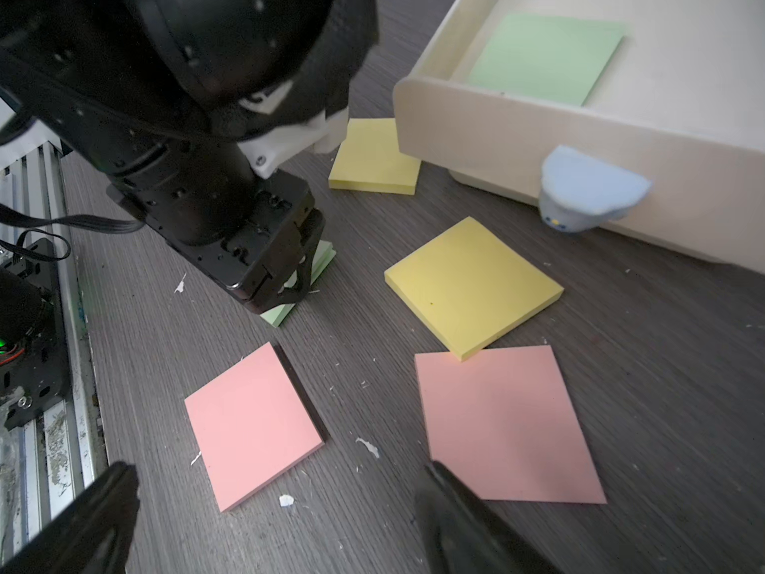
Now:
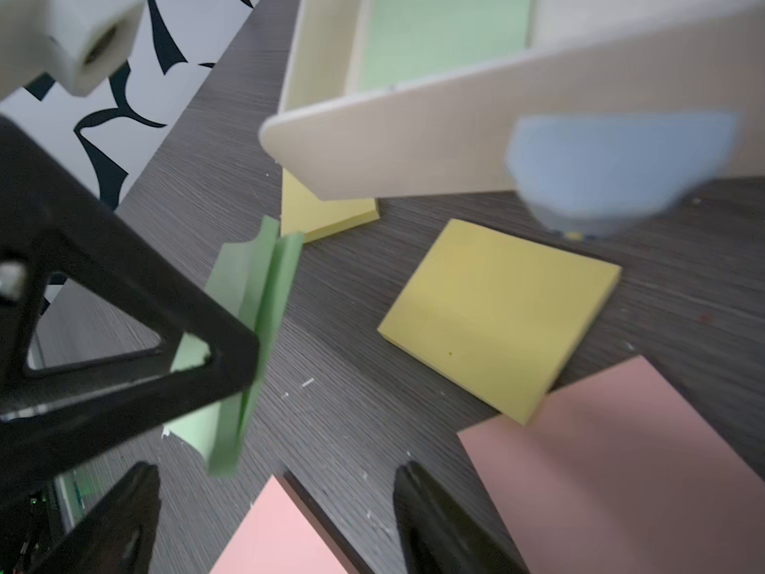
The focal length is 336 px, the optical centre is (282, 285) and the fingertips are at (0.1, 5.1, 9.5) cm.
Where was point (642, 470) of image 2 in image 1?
[519, 408]
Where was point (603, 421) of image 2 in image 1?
[509, 374]
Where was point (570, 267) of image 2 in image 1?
[534, 278]
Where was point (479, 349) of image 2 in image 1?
[451, 307]
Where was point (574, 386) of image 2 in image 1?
[500, 350]
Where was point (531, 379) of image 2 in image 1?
[477, 335]
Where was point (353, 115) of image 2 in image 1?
[466, 99]
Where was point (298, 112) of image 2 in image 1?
[430, 79]
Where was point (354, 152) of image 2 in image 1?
[452, 129]
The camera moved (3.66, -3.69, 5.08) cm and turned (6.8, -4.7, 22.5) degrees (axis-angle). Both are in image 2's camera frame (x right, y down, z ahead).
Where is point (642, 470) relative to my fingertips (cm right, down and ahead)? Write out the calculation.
Match in image 1: (519, 408)
Lens distortion: small
With the camera's turn undone = (519, 408) rotated by (-6.8, 4.7, -22.5) degrees = (614, 346)
Disparity in y = 346 - 470 = -124 px
Pixels from centre = 346 - 285 = 61 px
Depth = (focal length * move down - pixels from centre * move ahead) / disparity = (336 * (-3.69) - 61 * 5.08) / (-124) = (-1239.84 - 309.88) / (-124) = -1549.72 / (-124) = 12.5 cm
Right of the camera: about 13.5 cm
Down from the camera: about 6.4 cm
From the fingertips = (right, down, depth) - fingertips = (13.5, 6.4, 12.5) - (0.1, 5.1, 9.5) = (13.4, 1.3, 3.0) cm
Between the fingers? no
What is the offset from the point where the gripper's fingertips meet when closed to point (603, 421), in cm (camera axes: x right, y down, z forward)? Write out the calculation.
Match in image 1: (509, 374)
Lens distortion: small
With the camera's turn undone = (509, 374) rotated by (-6.8, 4.7, -22.5) degrees = (584, 315)
Disparity in y = 315 - 421 = -106 px
Pixels from centre = 315 - 285 = 30 px
Depth = (focal length * move down - pixels from centre * move ahead) / disparity = (336 * (-3.69) - 30 * 5.08) / (-106) = (-1239.84 - 152.4) / (-106) = -1392.24 / (-106) = 13.1 cm
Right of the camera: about 12.6 cm
Down from the camera: about 4.9 cm
From the fingertips = (right, down, depth) - fingertips = (12.6, 4.9, 13.1) - (0.1, 5.1, 9.5) = (12.5, -0.2, 3.6) cm
Between the fingers? no
